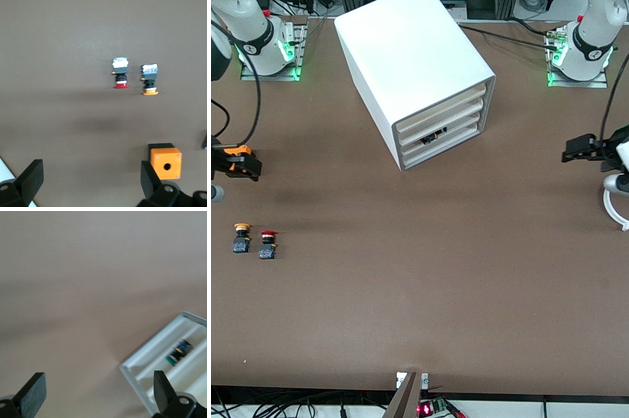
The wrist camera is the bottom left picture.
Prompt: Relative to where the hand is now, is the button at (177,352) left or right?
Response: Right.

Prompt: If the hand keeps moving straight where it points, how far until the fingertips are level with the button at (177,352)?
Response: Around 0.344 meters forward.

